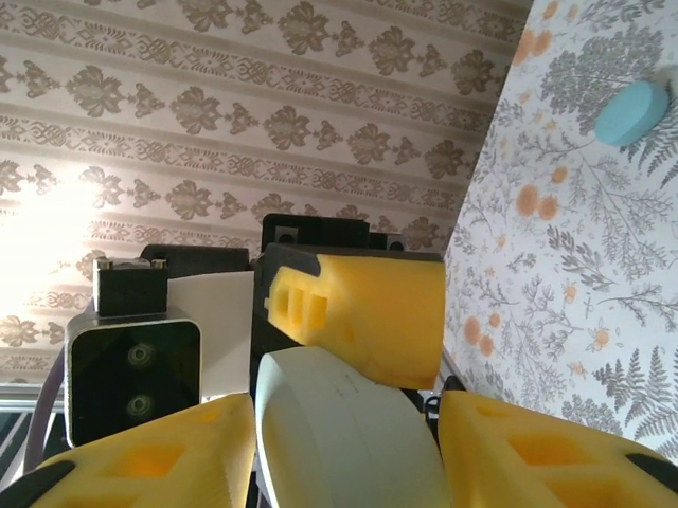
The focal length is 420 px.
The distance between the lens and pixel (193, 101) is 60.2 cm.
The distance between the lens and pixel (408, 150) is 69.4 cm.
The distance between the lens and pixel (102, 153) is 61.1 cm.
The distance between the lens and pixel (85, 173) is 61.9 cm.
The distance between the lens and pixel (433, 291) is 10.0 cm.
